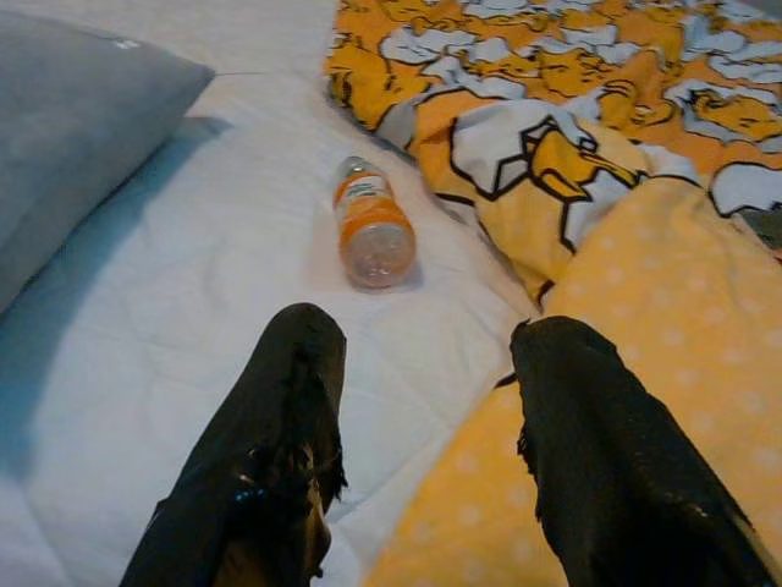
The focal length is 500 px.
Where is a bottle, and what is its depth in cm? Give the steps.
Position in the image: (372, 234)
Edge pixels: (338, 226), (407, 218)
Apparent size = √((407 − 338)² + (226 − 218)²) = 69 px
Physical size ≈ 5.3 cm
Distance = focal length × physical size / apparent size = 500 × 5.3 / 69 = 38.4 cm
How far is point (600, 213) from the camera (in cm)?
36.6
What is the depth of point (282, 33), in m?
0.810
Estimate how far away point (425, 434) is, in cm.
30.5
